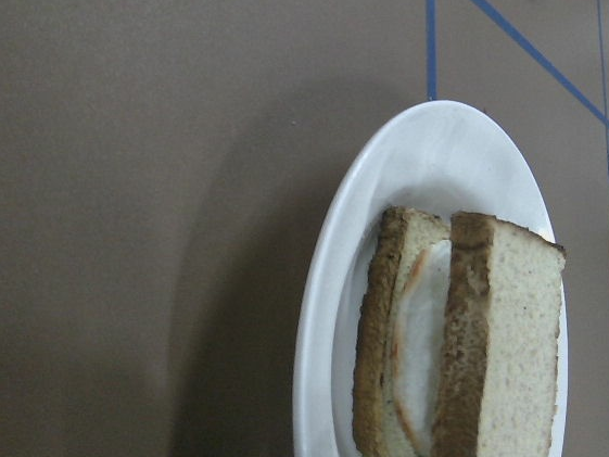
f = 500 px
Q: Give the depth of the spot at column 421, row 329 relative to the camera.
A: around 19.4 cm
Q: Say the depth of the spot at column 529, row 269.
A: around 20.6 cm
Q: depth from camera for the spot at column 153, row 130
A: around 15.0 cm
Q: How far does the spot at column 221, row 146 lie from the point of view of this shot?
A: around 16.8 cm
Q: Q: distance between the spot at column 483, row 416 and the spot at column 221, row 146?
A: around 12.6 cm
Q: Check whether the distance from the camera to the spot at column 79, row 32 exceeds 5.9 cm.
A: yep
